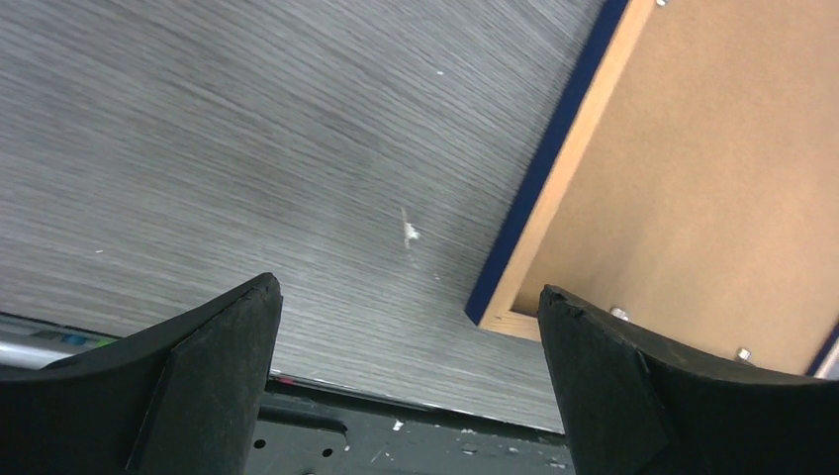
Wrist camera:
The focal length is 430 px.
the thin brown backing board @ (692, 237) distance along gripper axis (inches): 5
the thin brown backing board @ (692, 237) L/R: right
